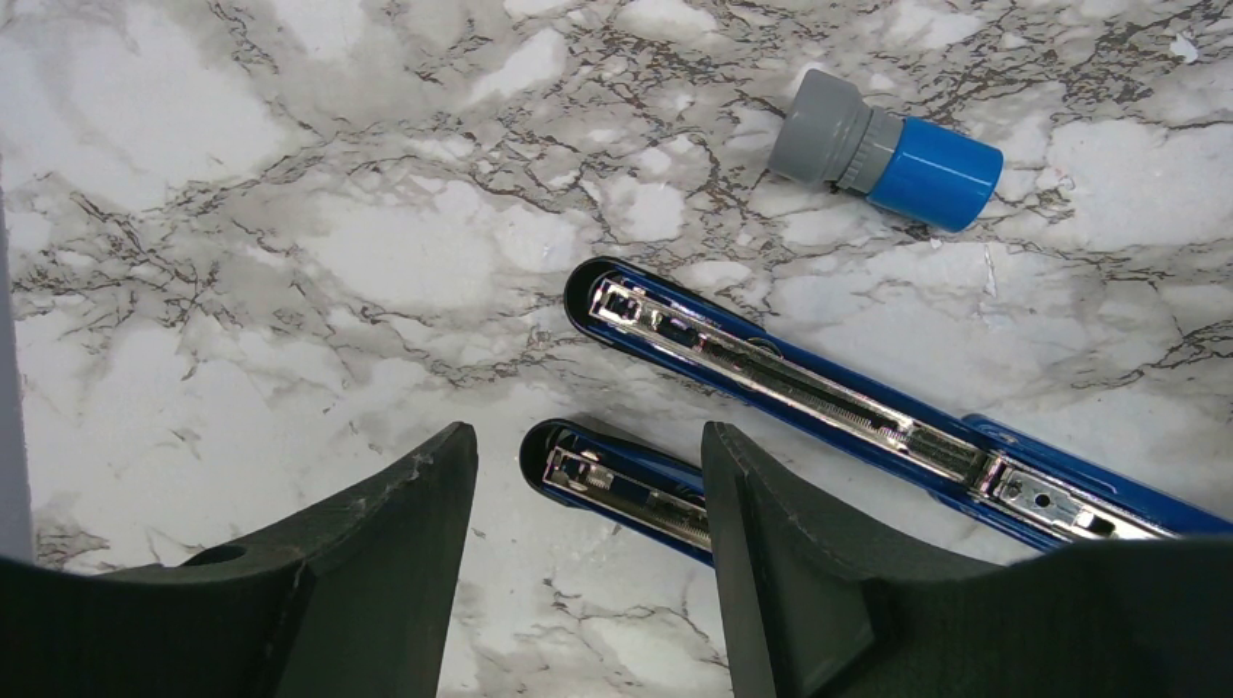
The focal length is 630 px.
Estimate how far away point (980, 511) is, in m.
0.189
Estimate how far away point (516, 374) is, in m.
0.240
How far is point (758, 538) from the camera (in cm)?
9.4
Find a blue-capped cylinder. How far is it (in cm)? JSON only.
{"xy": [926, 173], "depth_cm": 18.6}
